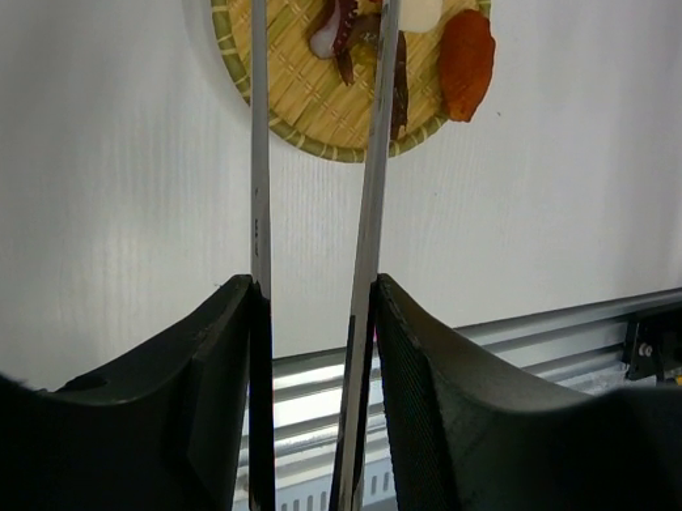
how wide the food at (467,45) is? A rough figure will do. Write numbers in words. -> Three centimetres.
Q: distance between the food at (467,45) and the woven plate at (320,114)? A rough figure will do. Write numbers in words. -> Ten centimetres.
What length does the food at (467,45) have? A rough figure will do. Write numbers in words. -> Seven centimetres.
